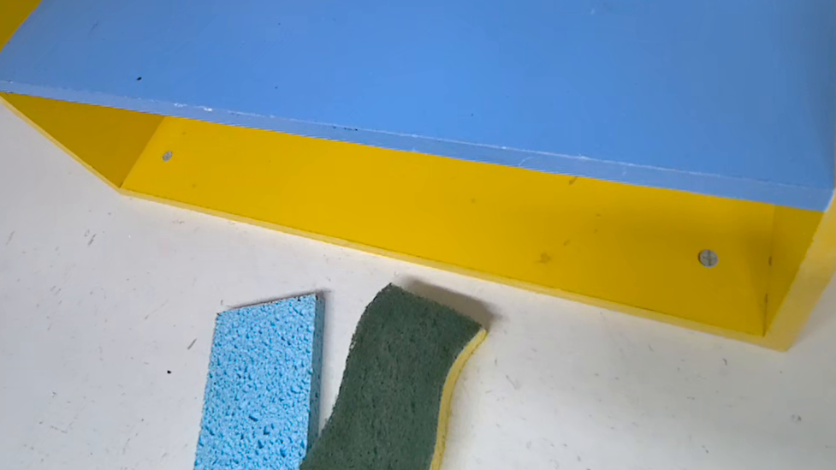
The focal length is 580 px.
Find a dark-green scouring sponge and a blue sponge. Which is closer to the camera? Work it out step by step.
Dark-green scouring sponge: at (378, 449), depth ≈ 30.9 cm
Blue sponge: at (258, 425), depth ≈ 34.5 cm
Compare the depths: 30.9 < 34.5
Answer: dark-green scouring sponge
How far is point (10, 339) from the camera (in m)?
0.46
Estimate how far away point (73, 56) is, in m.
0.37
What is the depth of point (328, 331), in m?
0.38
